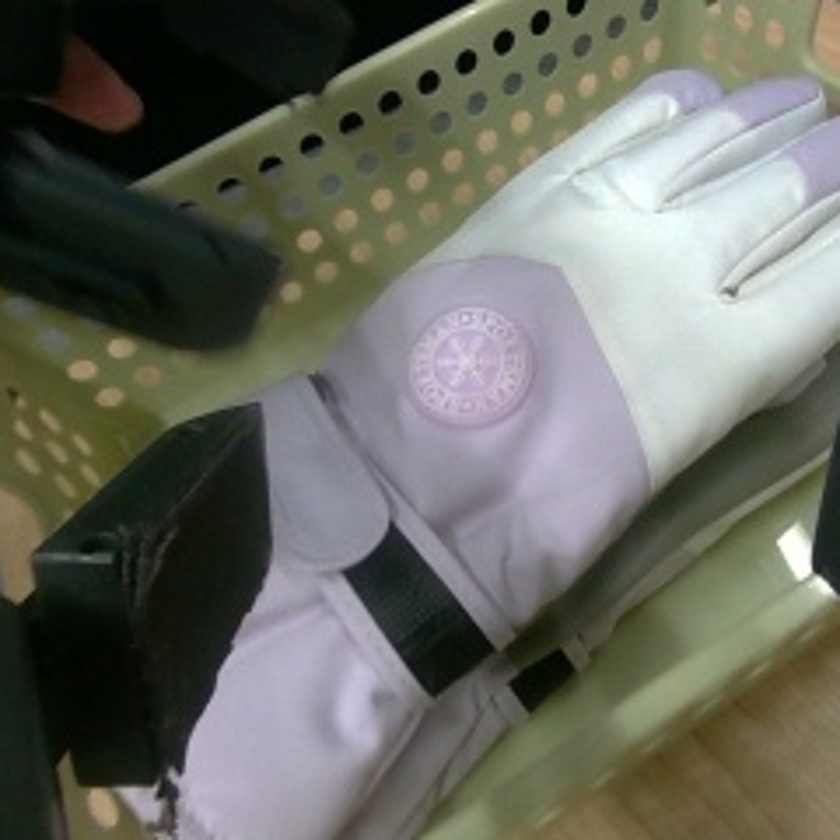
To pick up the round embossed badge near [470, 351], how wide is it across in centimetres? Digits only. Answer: 2.8
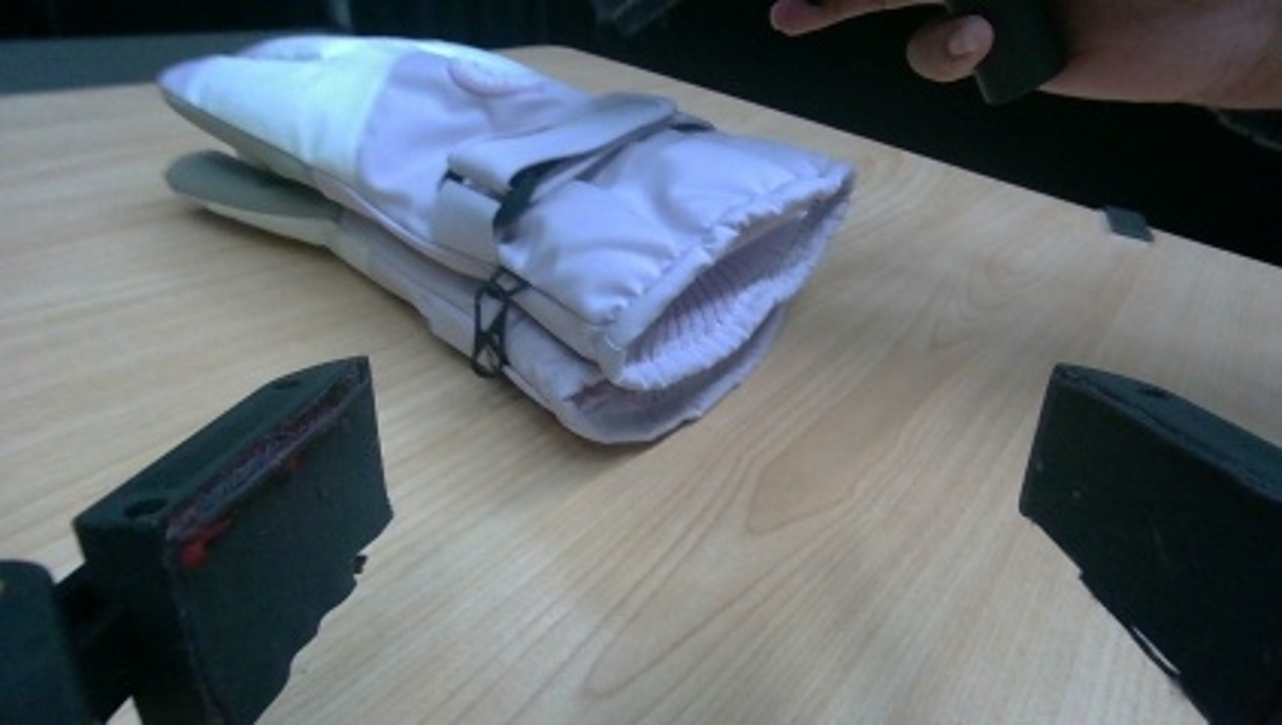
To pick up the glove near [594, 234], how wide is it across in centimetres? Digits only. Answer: 8.8
